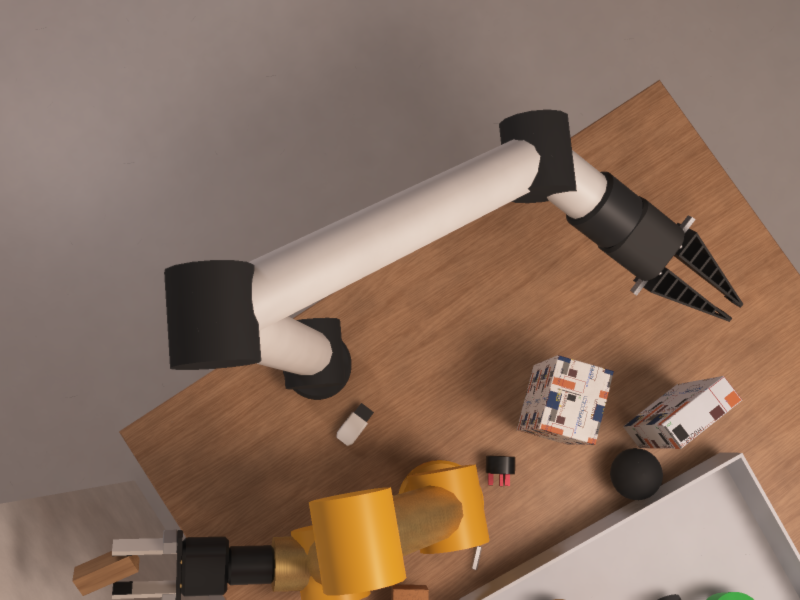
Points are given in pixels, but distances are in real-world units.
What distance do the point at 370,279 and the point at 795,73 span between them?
1487 millimetres

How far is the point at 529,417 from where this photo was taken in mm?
1262

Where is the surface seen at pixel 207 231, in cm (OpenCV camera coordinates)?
(-42.9, -15.3, 223.5)

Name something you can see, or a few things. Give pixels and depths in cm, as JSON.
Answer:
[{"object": "ball", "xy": [636, 474], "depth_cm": 126.8}, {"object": "block", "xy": [103, 571], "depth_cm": 115.7}]

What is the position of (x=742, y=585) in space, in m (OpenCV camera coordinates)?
(0.450, 0.375, 1.317)

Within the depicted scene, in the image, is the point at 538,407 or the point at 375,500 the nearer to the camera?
the point at 375,500

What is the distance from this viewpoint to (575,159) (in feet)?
3.192

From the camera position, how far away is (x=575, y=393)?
1.183m

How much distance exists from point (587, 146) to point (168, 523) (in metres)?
1.267

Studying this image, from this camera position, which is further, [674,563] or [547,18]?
[547,18]

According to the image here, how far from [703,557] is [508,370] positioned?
0.353m

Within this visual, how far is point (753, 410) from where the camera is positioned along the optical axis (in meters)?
1.354

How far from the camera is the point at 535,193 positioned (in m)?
0.968

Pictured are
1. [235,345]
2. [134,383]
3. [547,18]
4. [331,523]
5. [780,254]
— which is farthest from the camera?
[547,18]

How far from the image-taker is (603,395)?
3.886ft

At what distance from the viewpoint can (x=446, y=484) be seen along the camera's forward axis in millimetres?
1160

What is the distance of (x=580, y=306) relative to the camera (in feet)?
4.468

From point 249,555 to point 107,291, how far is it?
3.807 feet
